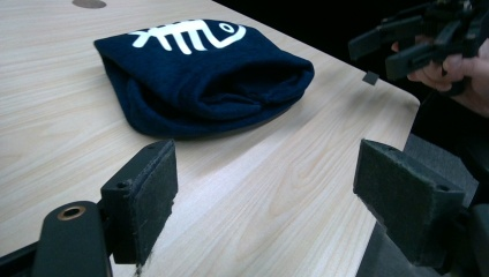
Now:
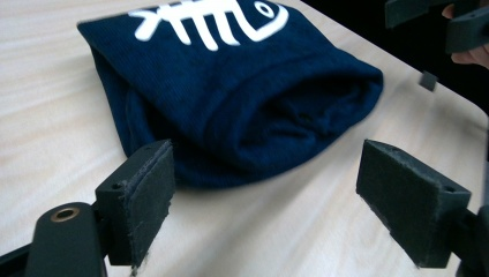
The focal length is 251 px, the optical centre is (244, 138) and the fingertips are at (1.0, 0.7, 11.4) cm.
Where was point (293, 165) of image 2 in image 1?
[245, 124]
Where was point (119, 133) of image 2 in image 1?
[123, 109]
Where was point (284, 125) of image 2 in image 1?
[235, 95]
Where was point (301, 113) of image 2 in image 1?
[251, 92]
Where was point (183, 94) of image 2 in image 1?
[165, 77]
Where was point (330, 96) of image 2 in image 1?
[275, 82]
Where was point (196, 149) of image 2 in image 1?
[175, 112]
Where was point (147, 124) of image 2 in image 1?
[141, 96]
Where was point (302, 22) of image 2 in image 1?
[257, 36]
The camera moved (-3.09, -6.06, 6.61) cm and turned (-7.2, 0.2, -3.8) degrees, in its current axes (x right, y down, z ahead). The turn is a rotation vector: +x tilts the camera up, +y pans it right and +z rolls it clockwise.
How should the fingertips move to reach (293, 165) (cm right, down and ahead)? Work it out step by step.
Same point in image 1: (245, 124)
Lens distortion: small
With the camera's turn undone = (245, 124) rotated by (7.2, -0.2, 3.8) degrees = (246, 92)
Disparity in y = 92 − 165 = -73 px
Pixels from centre = 92 − 138 = -46 px
Depth = (focal length × move down − pixels from centre × move ahead) ÷ disparity = (251 × (-6.06) − (-46) × 6.61) ÷ (-73) = (-1521.06 − (-304.06)) ÷ (-73) = -1217 ÷ (-73) = 16.7 cm
Right of the camera = (x − centre x) × depth ÷ focal length = (293 − 244) × 16.7 ÷ 251 = 3.3 cm
Down from the camera = (y − centre y) × depth ÷ focal length = (165 − 138) × 16.7 ÷ 251 = 1.8 cm
From the fingertips = (right, down, depth) − fingertips = (3.3, 1.8, 16.7) − (1.0, 0.7, 11.4) = (2.3, 1.1, 5.3) cm
Between the fingers? no
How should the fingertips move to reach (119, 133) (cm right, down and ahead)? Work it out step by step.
Same point in image 1: (123, 109)
Lens distortion: small
With the camera's turn undone = (123, 109) rotated by (7.2, -0.2, 3.8) degrees = (122, 68)
Disparity in y = 68 − 133 = -65 px
Pixels from centre = 68 − 138 = -70 px
Depth = (focal length × move down − pixels from centre × move ahead) ÷ disparity = (251 × (-6.06) − (-70) × 6.61) ÷ (-65) = (-1521.06 − (-462.7)) ÷ (-65) = -1058.36 ÷ (-65) = 16.3 cm
Right of the camera = (x − centre x) × depth ÷ focal length = (119 − 244) × 16.3 ÷ 251 = -8.1 cm
Down from the camera = (y − centre y) × depth ÷ focal length = (133 − 138) × 16.3 ÷ 251 = -0.3 cm
From the fingertips = (right, down, depth) − fingertips = (-8.1, -0.3, 16.3) − (1.0, 0.7, 11.4) = (-9.1, -1.0, 4.9) cm
Between the fingers? no
